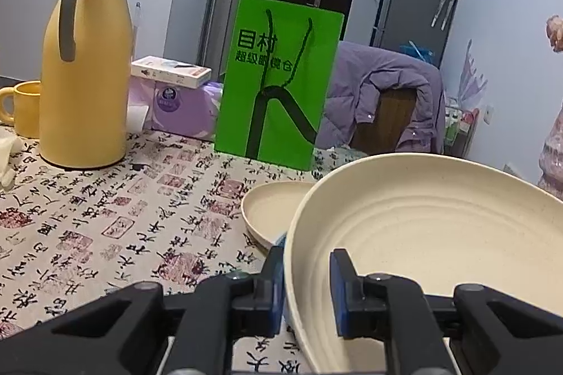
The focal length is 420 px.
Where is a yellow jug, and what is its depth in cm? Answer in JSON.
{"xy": [85, 61], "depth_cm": 49.8}
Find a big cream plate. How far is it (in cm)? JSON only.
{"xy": [454, 224], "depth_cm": 21.8}
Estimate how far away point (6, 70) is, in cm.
287.9
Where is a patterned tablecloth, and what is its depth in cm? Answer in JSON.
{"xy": [88, 230], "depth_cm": 42.6}
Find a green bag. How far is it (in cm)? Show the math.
Position in the image: (279, 84)
Edges: (225, 72), (326, 92)
Apparent span = √((326 - 225)² + (92 - 72)²) = 103 px
Real span ≈ 17.4 cm
Depth = focal length × real span / apparent span = 420 × 17.4 / 103 = 71.0 cm
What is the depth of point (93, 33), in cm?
49.4
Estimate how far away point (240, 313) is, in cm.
9.5
